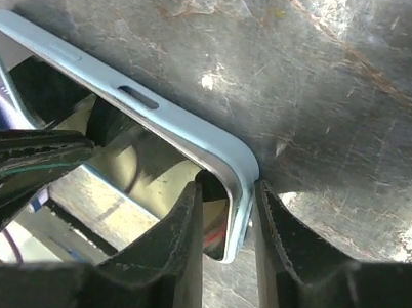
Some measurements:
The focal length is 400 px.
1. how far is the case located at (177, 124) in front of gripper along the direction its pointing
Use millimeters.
15
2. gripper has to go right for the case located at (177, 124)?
no
